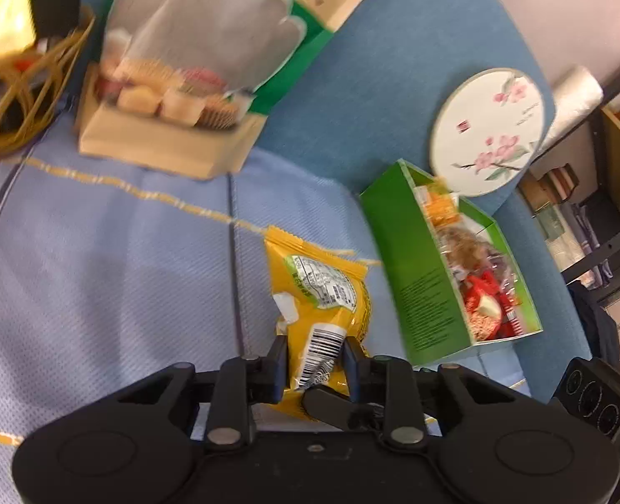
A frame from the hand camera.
> Please report the distance between the lens and the spot at pixel x=329, y=196. Report lengths in m. Number only.
0.323
> Depth reading at the spot at pixel x=176, y=405 in m? Number only.
0.070
> Which would the camera see as farther away: the spot at pixel x=242, y=118 or the spot at pixel x=387, y=295?
spot at pixel x=387, y=295
> Answer this for the image: the spot at pixel x=224, y=74 closer to the camera than the spot at pixel x=552, y=181? Write 1 for yes and 0 for no.
1
> For this image, determine the depth of the spot at pixel x=235, y=84. Report lengths in m. Number only.
0.187
